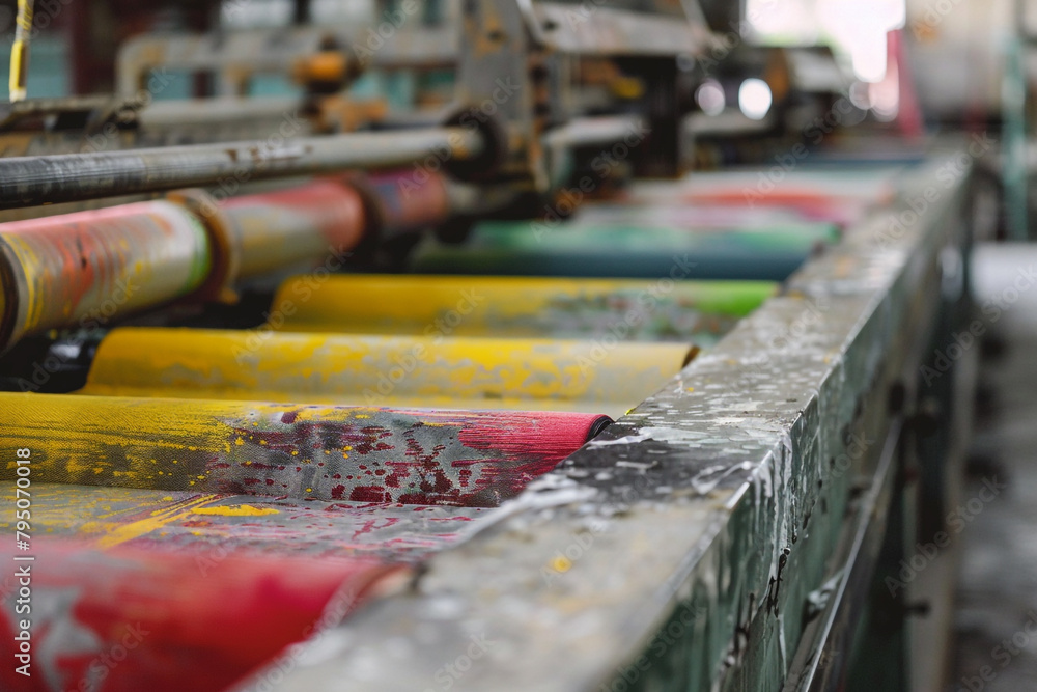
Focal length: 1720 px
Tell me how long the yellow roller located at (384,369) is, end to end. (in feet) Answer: About 2.0 feet.
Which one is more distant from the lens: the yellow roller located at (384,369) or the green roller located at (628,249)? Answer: The green roller.
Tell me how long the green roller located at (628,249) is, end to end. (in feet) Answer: About 2.2 feet.
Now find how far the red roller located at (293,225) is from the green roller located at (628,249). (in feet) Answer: About 2.0 feet.
